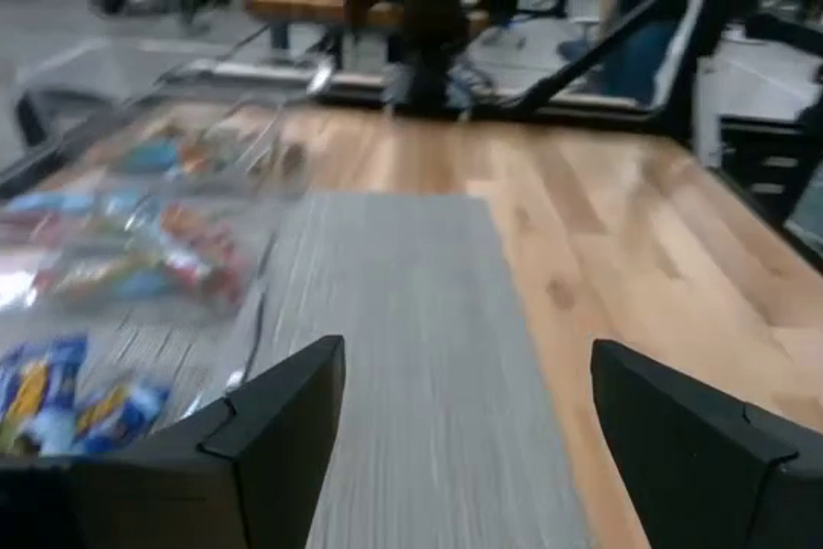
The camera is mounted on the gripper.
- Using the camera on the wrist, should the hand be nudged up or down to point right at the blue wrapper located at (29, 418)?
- down
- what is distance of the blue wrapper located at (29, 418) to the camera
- 0.214 m
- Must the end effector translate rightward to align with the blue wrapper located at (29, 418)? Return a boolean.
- false
